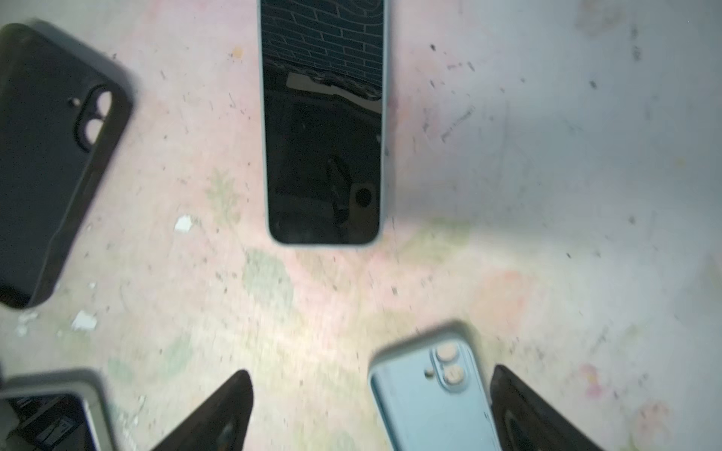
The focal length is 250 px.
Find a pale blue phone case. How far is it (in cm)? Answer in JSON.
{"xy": [434, 414], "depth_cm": 18.9}
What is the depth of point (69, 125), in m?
0.151
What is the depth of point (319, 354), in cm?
18.0
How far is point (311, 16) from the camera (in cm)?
14.6
